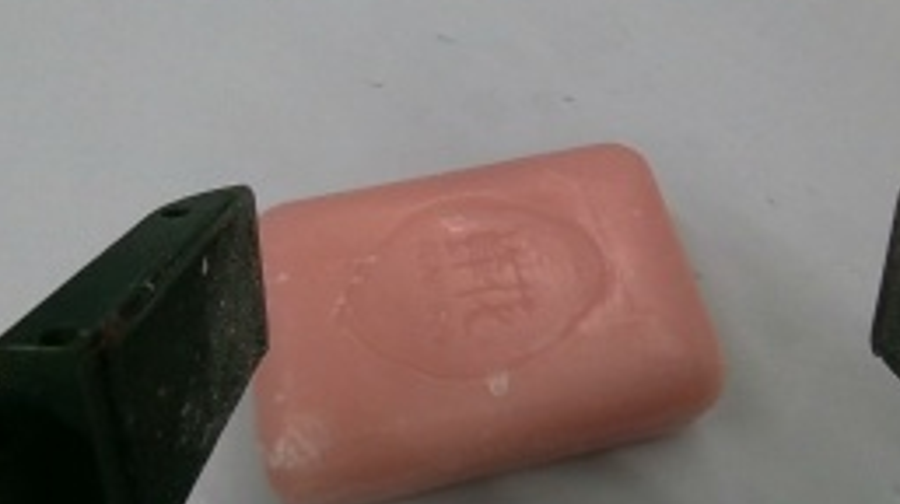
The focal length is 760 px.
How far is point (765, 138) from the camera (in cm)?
18.0
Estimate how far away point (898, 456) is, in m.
0.14
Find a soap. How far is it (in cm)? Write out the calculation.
Pixel: (485, 313)
Opposite edges: (447, 171), (505, 470)
Size in the image = sqrt((505 - 447)^2 + (470 - 171)^2) = 305 px
Actual size: about 5.4 cm
Depth = focal length * actual size / size in the image = 760 * 5.4 / 305 = 13.5 cm
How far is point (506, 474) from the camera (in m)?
0.14
